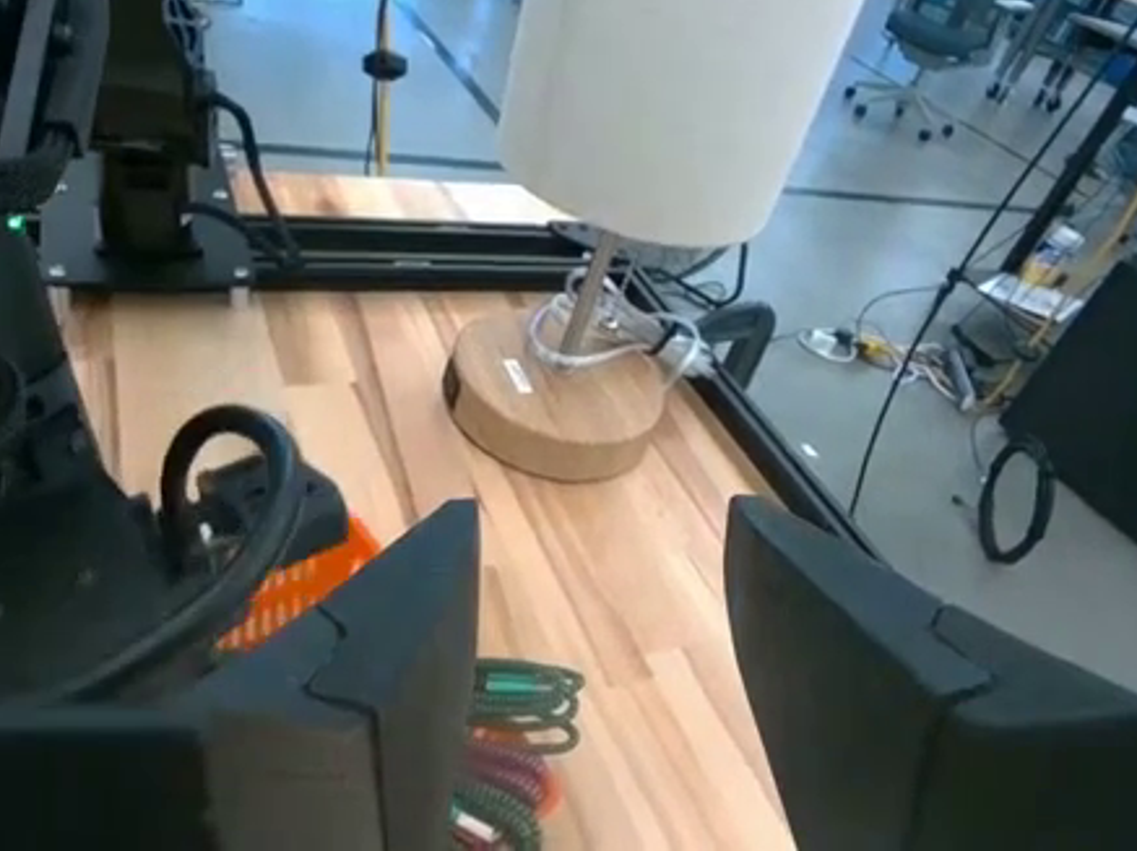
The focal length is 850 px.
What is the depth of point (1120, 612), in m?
1.943
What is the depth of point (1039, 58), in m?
5.338
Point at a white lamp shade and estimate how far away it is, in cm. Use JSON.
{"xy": [688, 16], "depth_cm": 35.4}
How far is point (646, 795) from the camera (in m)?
0.367
